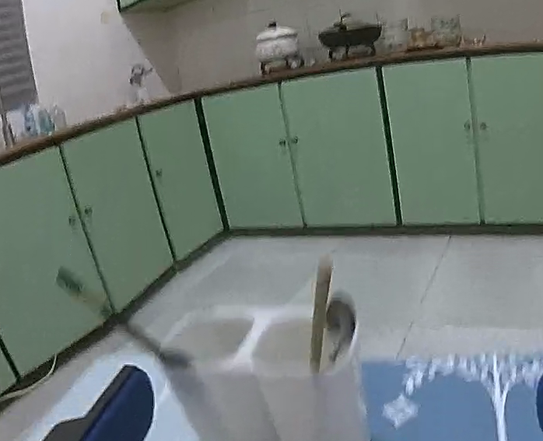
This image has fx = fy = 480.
Question: Please identify which of pixel (43,190) and pixel (488,319) is nearest the camera.
A. pixel (488,319)
B. pixel (43,190)
Answer: A

Question: What distance separates pixel (189,120) from the camera?
A. 3.25 meters
B. 4.64 meters
C. 2.27 meters
Answer: C

Question: dist pixel (10,5) to pixel (43,190)?
A. 4.37 meters
B. 1.10 meters
C. 1.74 meters
D. 2.76 meters
Answer: B

Question: What is the distance between the camera and pixel (176,155)?
A. 3.59 meters
B. 2.19 meters
C. 0.82 meters
D. 1.34 meters
Answer: B

Question: Give the depth of pixel (10,5) relative to the camera.
A. 1.89 meters
B. 3.92 meters
Answer: A

Question: What's the distance to pixel (208,173) from the camera position?
A. 2.40 meters
B. 3.54 meters
C. 1.63 meters
Answer: A

Question: How far does the camera sit from pixel (352,314)?
A. 0.78 meters
B. 0.33 meters
C. 1.20 meters
D. 0.51 meters
Answer: B

